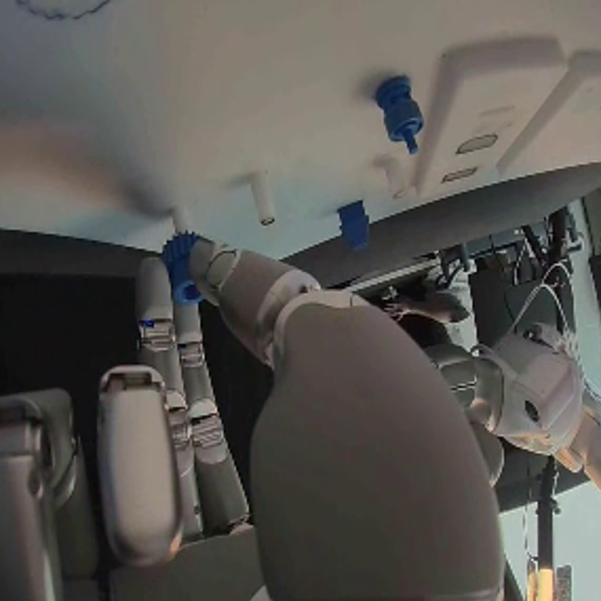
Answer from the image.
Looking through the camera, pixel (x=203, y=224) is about 6.3 inches away.
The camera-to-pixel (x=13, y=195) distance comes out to 2.6 inches.
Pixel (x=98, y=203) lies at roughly 3.9 inches from the camera.
